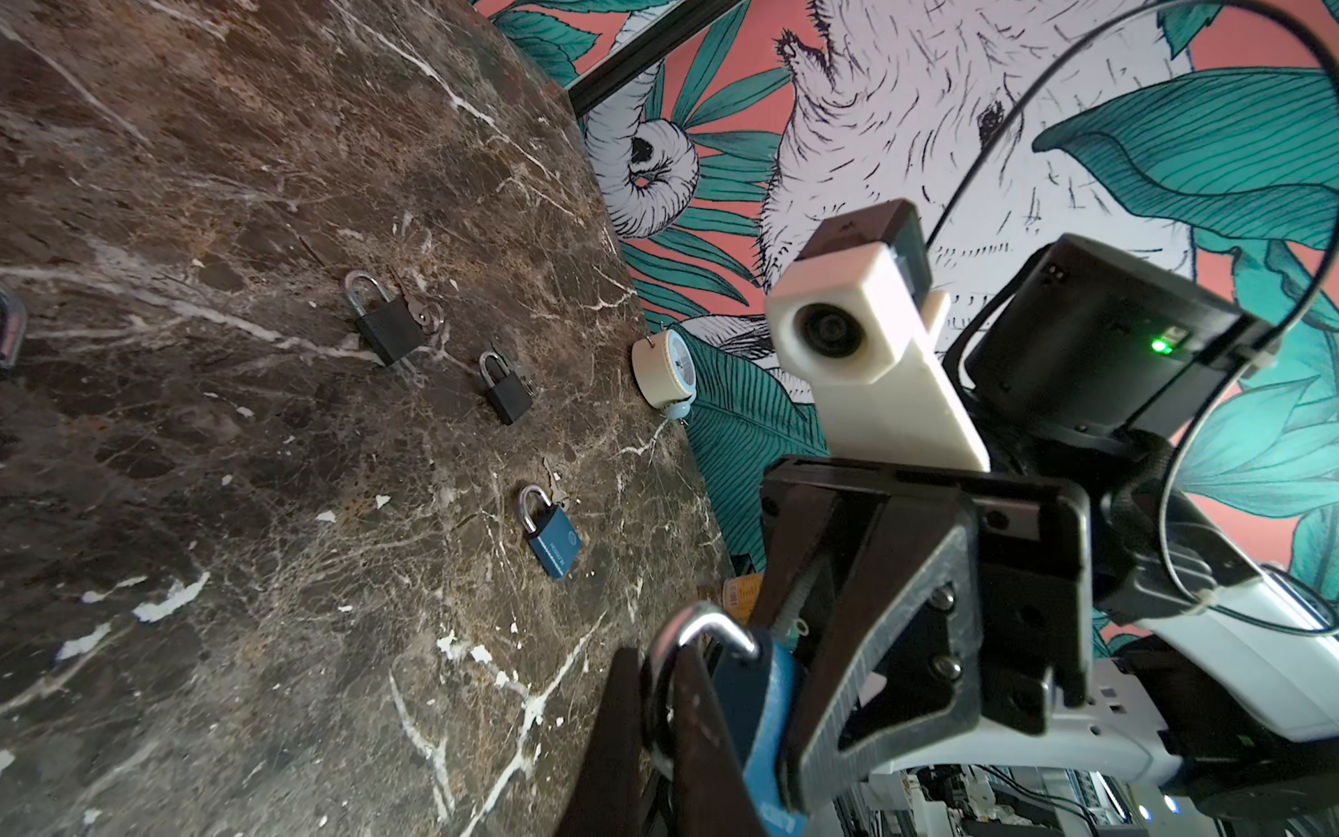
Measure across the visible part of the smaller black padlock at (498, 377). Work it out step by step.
Real size ≈ 5.2 cm
Endpoints: (483, 352), (522, 415)
Apparent size = √((522 - 483)² + (415 - 352)²) = 74 px
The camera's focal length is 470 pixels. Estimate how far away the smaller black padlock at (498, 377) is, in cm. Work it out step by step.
Depth = focal length · real size / apparent size = 470 · 5.2 / 74 = 33.0 cm
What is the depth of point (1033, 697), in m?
0.136
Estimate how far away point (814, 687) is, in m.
0.114
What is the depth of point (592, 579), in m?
0.381
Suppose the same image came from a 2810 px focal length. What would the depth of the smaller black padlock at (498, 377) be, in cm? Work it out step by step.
Depth = focal length · real size / apparent size = 2810 · 5.2 / 74 = 197.5 cm
